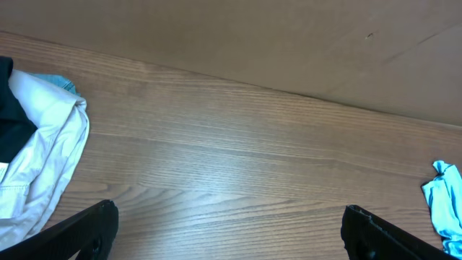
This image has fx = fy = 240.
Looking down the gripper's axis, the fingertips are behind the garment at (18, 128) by 21 centimeters.
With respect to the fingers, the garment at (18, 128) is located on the left.
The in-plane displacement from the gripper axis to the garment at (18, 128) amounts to 29 centimeters to the left and 6 centimeters down.
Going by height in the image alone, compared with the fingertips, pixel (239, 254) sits lower.
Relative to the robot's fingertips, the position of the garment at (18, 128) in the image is higher.
